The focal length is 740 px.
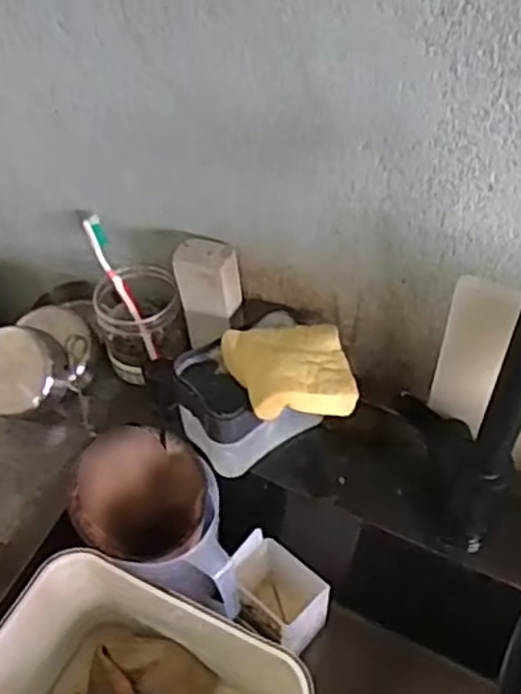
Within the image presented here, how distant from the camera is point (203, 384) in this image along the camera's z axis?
0.690m

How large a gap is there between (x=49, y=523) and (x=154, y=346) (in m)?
0.216

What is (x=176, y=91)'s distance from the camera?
607 millimetres

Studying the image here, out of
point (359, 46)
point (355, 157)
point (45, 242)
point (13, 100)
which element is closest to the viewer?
point (359, 46)

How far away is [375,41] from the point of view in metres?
0.497

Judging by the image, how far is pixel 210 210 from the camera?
0.687 meters

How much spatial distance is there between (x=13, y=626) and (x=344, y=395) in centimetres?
37.3

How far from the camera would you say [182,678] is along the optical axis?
78.0 centimetres

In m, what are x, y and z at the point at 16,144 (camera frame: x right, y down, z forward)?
(-0.248, -0.204, 0.760)

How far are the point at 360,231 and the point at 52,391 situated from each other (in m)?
0.361

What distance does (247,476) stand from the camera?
0.773m

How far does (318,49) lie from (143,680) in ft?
2.073

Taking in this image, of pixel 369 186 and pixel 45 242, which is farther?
pixel 45 242

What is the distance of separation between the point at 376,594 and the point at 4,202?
63.6 centimetres

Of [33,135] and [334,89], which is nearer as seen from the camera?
[334,89]

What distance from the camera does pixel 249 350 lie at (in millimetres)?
681

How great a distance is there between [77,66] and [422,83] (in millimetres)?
299

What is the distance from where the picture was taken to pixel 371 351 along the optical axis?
741 mm

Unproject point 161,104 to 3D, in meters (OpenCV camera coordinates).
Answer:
(-0.082, -0.197, 0.623)

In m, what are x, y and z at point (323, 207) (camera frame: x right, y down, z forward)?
(0.051, -0.112, 0.617)

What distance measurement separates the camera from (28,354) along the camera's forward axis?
763 millimetres

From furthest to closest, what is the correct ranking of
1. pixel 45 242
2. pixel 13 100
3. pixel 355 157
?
pixel 45 242
pixel 13 100
pixel 355 157

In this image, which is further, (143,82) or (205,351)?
(205,351)
